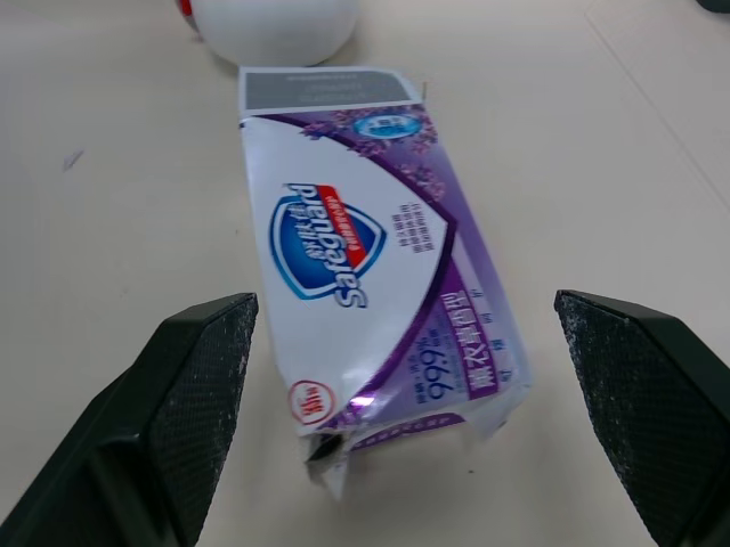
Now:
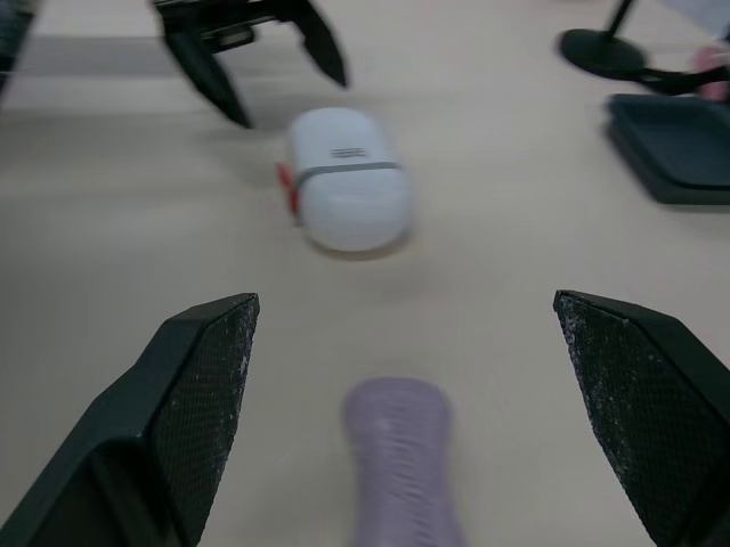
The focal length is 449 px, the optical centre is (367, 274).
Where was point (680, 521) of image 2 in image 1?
on the gripper
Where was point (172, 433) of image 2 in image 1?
on the gripper
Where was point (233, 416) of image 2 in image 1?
on the gripper
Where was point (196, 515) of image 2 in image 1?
on the gripper
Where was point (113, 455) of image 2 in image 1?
on the gripper
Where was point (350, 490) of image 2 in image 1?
hidden
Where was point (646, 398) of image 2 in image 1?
on the gripper
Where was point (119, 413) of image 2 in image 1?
on the gripper
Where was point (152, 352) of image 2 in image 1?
on the gripper
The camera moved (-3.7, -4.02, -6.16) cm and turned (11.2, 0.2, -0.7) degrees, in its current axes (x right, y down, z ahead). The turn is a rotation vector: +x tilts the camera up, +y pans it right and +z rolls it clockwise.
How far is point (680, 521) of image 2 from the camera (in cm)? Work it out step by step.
Same point in image 1: it moves with the camera, so can't triangulate
Depth: about 6.4 cm
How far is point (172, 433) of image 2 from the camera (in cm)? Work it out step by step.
Same point in image 1: it moves with the camera, so can't triangulate
Depth: about 6.1 cm
